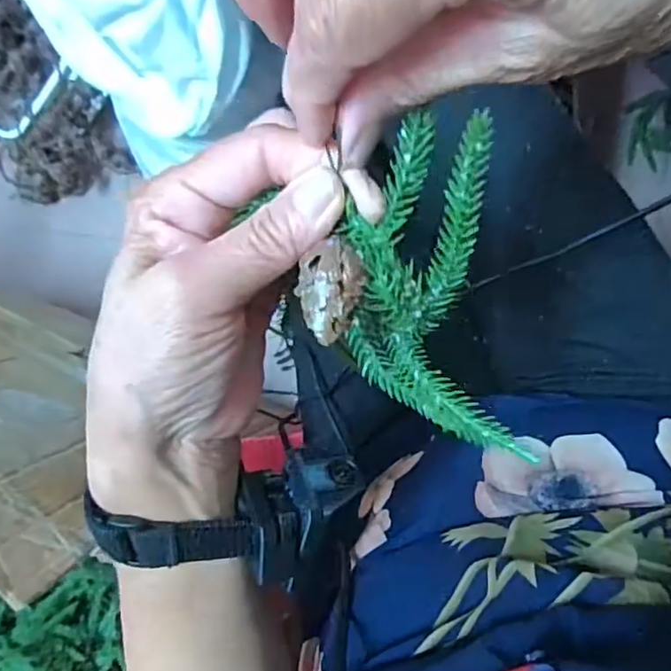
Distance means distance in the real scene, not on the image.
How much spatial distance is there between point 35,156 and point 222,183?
0.854 metres

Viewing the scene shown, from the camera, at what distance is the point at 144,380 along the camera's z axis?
0.188 meters

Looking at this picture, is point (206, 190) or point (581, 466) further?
point (581, 466)

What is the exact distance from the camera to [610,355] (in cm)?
37.6

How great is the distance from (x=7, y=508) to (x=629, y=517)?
41.3 cm

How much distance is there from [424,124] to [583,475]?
0.668 feet

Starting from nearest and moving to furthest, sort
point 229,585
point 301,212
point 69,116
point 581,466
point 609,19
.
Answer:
point 609,19 < point 301,212 < point 229,585 < point 581,466 < point 69,116

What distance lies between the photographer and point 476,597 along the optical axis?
0.254 metres

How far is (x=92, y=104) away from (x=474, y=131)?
3.143 feet

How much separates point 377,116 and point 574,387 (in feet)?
0.914

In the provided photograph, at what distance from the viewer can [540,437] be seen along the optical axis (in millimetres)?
326

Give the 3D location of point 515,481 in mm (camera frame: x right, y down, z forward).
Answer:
(97, 79, 303)

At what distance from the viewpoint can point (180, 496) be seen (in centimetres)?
22.1

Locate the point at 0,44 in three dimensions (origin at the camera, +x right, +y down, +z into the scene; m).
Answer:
(-0.491, -0.416, 1.032)

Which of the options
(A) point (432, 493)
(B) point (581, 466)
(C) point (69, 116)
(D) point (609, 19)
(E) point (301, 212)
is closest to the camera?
(D) point (609, 19)

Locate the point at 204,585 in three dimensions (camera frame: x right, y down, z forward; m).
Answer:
(-0.055, 0.107, 0.246)

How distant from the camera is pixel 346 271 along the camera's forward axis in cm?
18.7

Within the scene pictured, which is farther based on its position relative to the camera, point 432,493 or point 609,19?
point 432,493

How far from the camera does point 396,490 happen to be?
35.9cm

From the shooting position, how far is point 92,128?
1004 millimetres

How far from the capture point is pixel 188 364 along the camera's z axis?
0.188 metres

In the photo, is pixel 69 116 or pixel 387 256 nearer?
pixel 387 256

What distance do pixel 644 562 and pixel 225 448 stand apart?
7.39 inches
